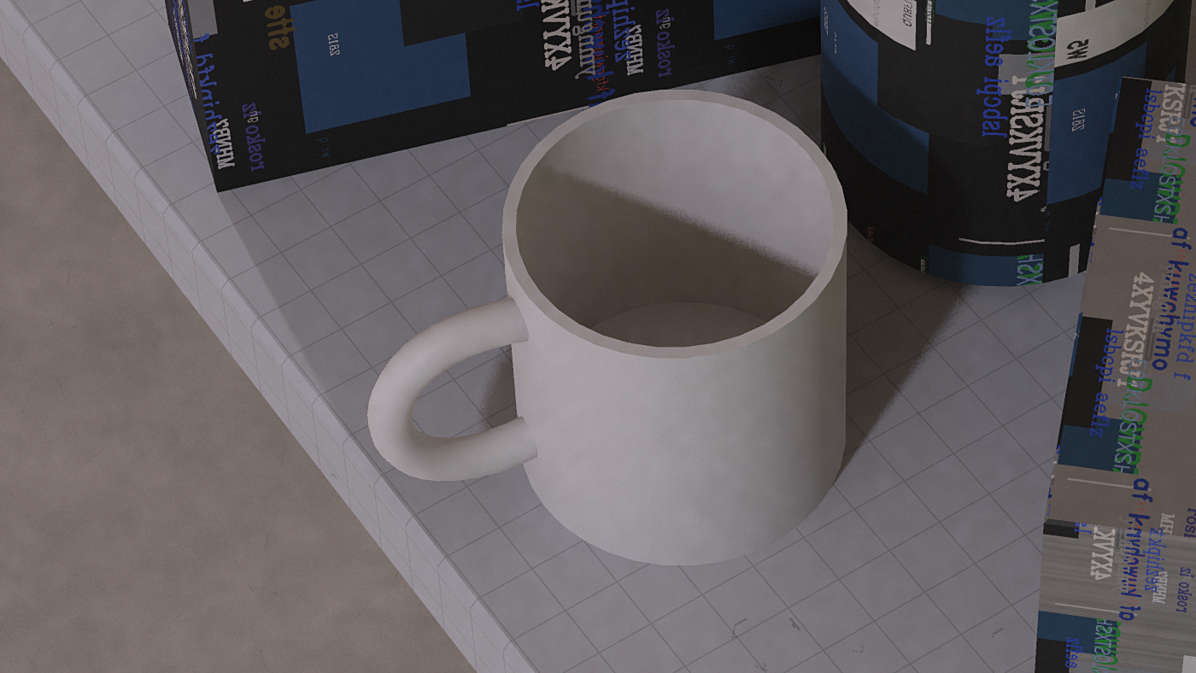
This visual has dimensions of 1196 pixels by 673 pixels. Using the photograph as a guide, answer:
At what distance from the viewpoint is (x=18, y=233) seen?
203.6 cm

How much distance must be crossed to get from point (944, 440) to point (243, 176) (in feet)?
0.601

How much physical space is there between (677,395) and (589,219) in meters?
0.072

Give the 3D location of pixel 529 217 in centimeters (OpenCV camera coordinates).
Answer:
(-1.5, -2.7, 111.0)

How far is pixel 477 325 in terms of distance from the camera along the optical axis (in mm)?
1087

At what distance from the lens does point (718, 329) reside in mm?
1166

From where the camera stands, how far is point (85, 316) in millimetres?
2009

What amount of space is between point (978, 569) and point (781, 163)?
10.2cm

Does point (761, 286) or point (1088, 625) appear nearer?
point (1088, 625)

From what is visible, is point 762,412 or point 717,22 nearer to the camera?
point 762,412

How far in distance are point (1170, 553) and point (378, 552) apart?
92.0 centimetres

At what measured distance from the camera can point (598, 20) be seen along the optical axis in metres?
1.188

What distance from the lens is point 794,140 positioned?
1.104m

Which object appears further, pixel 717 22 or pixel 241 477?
pixel 241 477

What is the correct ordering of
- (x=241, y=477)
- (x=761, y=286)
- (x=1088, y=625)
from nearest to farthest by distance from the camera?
1. (x=1088, y=625)
2. (x=761, y=286)
3. (x=241, y=477)

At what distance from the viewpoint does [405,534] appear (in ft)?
3.759

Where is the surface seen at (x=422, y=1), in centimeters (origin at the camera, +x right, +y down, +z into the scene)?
(-4.1, -7.8, 116.6)

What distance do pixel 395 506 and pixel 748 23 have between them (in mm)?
153

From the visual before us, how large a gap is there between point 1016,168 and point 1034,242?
0.028m

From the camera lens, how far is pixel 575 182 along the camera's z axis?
1.122m

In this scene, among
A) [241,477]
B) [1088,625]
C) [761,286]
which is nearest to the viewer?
[1088,625]

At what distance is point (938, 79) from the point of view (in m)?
1.114

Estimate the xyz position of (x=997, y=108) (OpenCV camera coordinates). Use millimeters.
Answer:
(89, -51, 1117)
